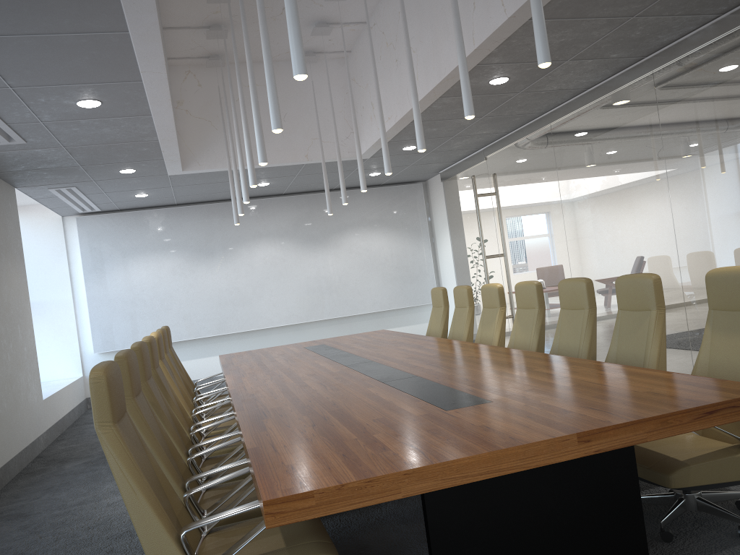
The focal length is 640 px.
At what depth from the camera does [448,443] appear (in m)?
2.68

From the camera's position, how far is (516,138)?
9.37 metres

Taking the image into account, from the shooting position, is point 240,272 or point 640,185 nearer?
point 640,185

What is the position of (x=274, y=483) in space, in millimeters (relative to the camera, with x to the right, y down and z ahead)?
(-361, 785, 2437)

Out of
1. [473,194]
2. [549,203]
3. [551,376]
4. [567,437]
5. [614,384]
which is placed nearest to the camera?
[567,437]

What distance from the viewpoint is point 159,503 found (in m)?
2.76

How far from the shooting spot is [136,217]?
11702 mm

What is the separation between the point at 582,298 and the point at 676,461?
78.7 inches

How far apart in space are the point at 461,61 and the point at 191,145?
5677 millimetres

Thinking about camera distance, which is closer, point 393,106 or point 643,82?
point 643,82

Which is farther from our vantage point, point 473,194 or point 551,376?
point 473,194

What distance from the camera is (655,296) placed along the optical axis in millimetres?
4385

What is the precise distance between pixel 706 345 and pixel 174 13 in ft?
21.5

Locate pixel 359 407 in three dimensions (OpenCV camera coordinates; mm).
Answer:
(-61, 750, 3703)

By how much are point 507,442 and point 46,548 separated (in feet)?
12.5

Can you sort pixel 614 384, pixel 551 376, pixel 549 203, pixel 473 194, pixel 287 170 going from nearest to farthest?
1. pixel 614 384
2. pixel 551 376
3. pixel 549 203
4. pixel 287 170
5. pixel 473 194

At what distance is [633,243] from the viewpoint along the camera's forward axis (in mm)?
7214

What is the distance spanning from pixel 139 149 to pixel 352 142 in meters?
3.30

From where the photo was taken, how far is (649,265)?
701cm

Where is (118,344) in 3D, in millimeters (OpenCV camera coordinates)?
(-4522, 1204, 11540)

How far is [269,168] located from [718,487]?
25.3 ft

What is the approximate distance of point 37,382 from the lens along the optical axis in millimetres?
8480

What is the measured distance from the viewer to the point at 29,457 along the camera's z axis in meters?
7.67
